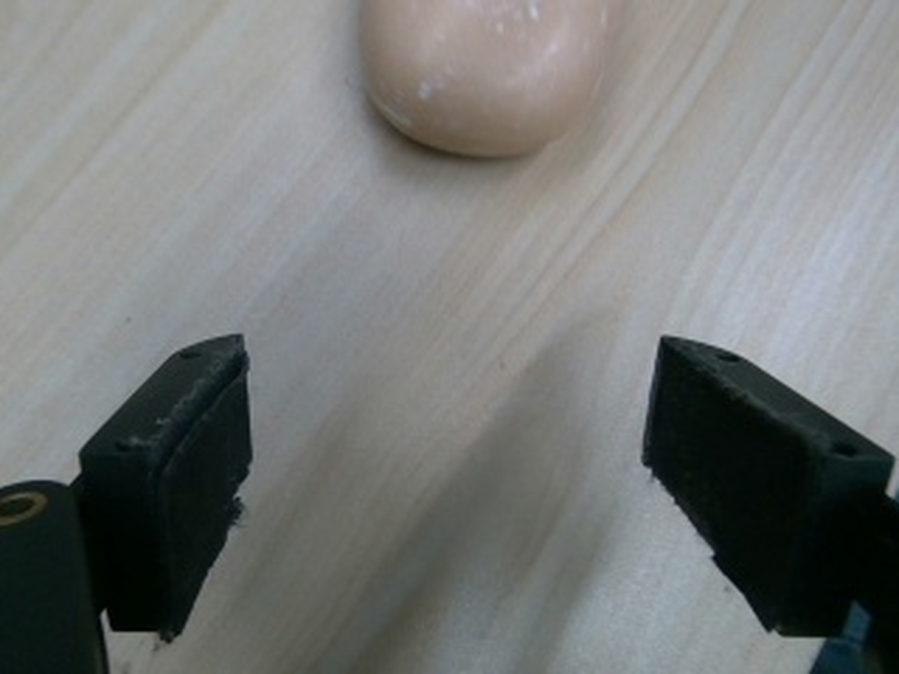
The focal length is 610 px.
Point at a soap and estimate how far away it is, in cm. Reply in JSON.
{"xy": [487, 71], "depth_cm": 11.6}
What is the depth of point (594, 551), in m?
0.122
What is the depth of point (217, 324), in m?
0.132
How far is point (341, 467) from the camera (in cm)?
12.5
